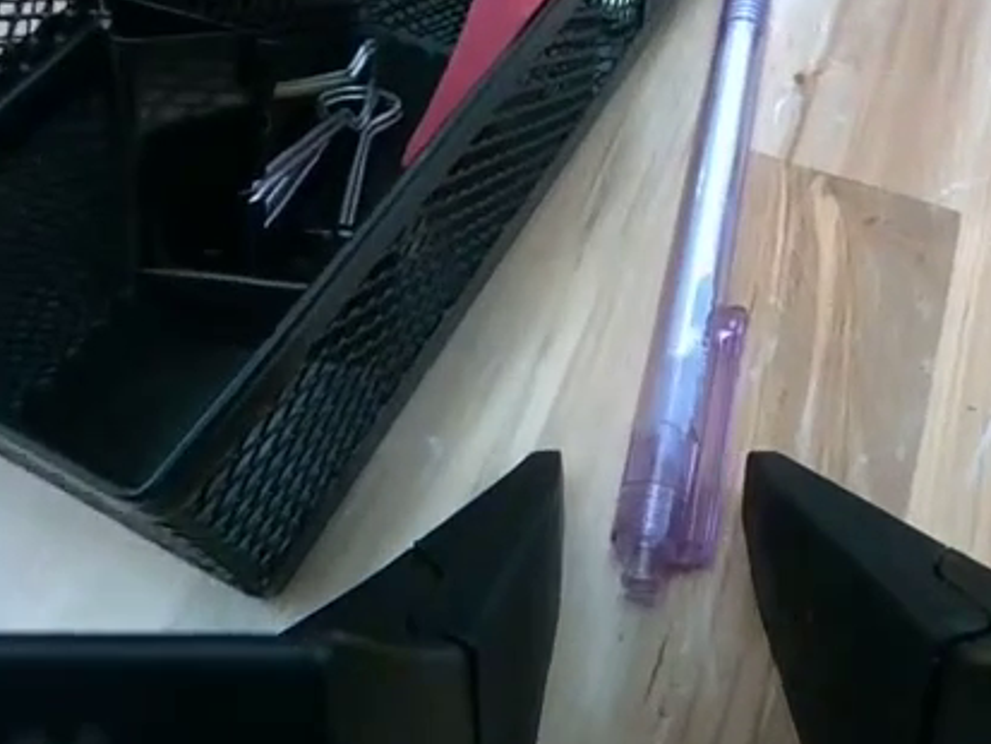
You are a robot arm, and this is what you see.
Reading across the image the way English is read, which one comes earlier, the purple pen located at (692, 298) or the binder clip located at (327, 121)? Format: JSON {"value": "the binder clip"}
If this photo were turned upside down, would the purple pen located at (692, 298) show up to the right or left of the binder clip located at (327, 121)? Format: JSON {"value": "left"}
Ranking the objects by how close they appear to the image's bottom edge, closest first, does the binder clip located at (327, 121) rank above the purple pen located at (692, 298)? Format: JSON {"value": "no"}
